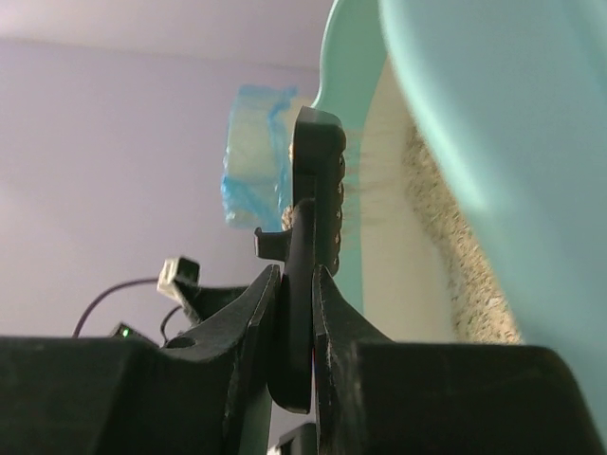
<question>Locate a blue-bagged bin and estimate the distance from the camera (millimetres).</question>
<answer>column 251, row 165, 541 mm</answer>
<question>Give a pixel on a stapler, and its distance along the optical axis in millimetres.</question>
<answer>not visible</answer>
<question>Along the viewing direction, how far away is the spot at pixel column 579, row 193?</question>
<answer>110 mm</answer>
